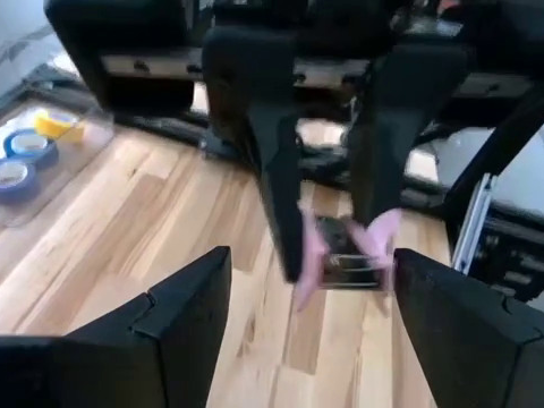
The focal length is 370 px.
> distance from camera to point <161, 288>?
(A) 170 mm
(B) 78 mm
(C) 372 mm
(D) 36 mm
(B) 78 mm
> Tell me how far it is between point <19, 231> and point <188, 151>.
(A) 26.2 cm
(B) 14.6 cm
(A) 26.2 cm
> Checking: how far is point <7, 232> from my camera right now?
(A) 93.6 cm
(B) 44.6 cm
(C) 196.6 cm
(B) 44.6 cm
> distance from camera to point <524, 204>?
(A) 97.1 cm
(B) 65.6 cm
(B) 65.6 cm
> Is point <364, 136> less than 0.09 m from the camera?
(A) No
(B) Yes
(A) No
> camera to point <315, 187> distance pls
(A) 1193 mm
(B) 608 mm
(B) 608 mm
